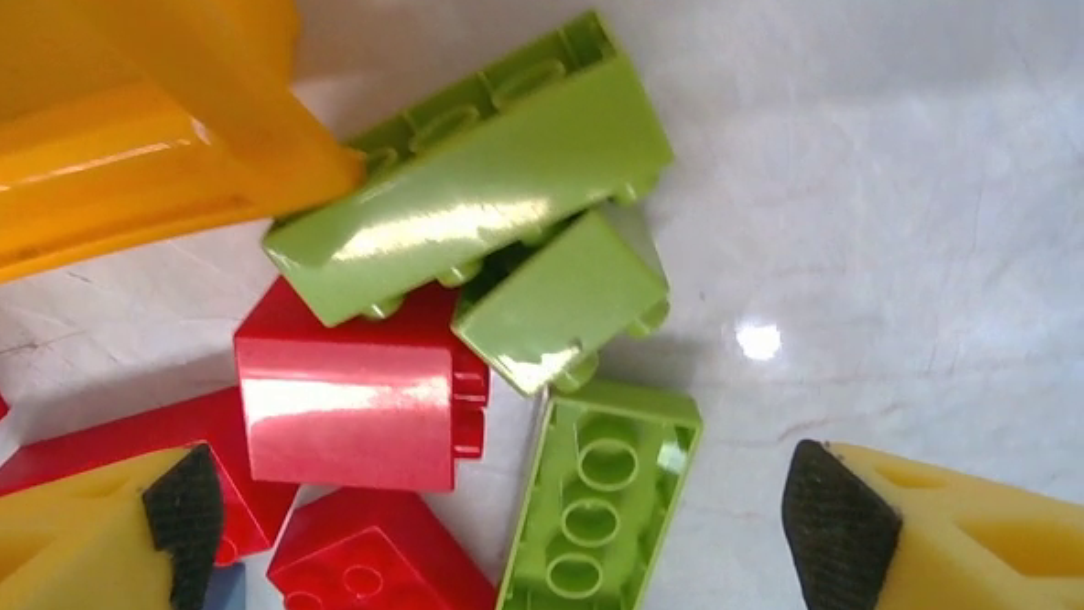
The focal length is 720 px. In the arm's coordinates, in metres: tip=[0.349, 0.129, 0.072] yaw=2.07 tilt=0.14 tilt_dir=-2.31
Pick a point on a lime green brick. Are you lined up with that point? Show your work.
Lime green brick: pixel (617, 444)
Where the gripper would land: (508, 365)
Gap right in the image ≈ 0.022 m
Gap up in the image ≈ -0.030 m
Image right, in the arm's axes = (cos(yaw), sin(yaw)) = (cos(2.07), sin(2.07)) = (-0.479, 0.878)
Image up, in the arm's axes = (-sin(yaw), cos(yaw)) = (-0.878, -0.479)
Move = gap right * image right + gap up * image up = 0.022 * (-0.479, 0.878) + (-0.030) * (-0.878, -0.479) = (0.016, 0.034) m
New position = tip + move = (0.349, 0.129) + (0.016, 0.034) = (0.365, 0.163) m
Distance to move = sqrt(0.016^2 + 0.034^2) = 0.038 m
Lined up (within 0.02 m)? 0.038 >= 0.02, so no
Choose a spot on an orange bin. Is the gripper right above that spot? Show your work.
Orange bin: pixel (105, 105)
Where the gripper would land: (508, 365)
Gap right in the image ≈ -0.055 m
Gap up in the image ≈ 0.046 m
Image right, in the arm's axes = (cos(yaw), sin(yaw)) = (cos(2.07), sin(2.07)) = (-0.479, 0.878)
Image up, in the arm's axes = (-sin(yaw), cos(yaw)) = (-0.878, -0.479)
Move = gap right * image right + gap up * image up = -0.055 * (-0.479, 0.878) + 0.046 * (-0.878, -0.479) = (-0.014, -0.070) m
New position = tip + move = (0.349, 0.129) + (-0.014, -0.070) = (0.335, 0.059) m
Distance to move = sqrt((-0.014)^2 + (-0.070)^2) = 0.071 m
Lined up (within 0.02 m)? 0.071 >= 0.02, so no
